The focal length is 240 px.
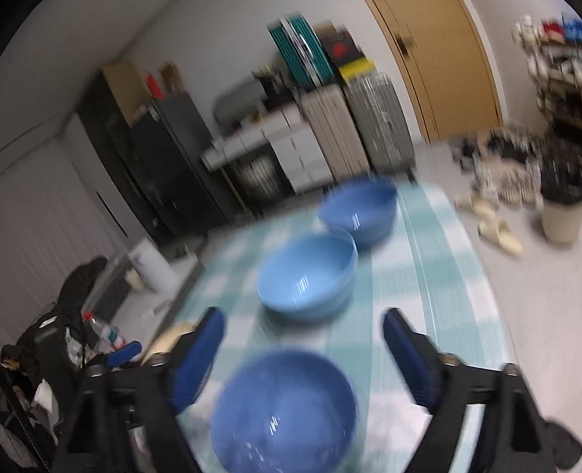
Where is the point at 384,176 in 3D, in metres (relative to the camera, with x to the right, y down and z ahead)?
(0.688, -0.455, 1.659)

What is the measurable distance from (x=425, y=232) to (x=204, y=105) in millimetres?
2406

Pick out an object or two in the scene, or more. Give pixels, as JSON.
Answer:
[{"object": "plate", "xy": [171, 336]}]

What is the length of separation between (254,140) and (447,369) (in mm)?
1894

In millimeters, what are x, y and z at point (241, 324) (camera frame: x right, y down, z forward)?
(-99, 173, 447)

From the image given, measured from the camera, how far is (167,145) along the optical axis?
186.5 cm

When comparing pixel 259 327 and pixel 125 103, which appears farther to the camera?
pixel 125 103

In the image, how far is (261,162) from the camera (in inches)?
75.30

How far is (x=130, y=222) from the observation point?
270.0 centimetres

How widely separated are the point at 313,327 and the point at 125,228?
11.093 ft

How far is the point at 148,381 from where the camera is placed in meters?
0.063

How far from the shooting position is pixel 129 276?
3.446ft

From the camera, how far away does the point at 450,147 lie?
64.08 inches

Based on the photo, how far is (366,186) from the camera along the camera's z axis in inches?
19.73

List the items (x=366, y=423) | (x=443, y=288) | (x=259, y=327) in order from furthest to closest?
(x=259, y=327)
(x=443, y=288)
(x=366, y=423)

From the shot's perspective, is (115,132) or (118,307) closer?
(118,307)

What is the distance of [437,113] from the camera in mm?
1644

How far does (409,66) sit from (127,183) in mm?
3158
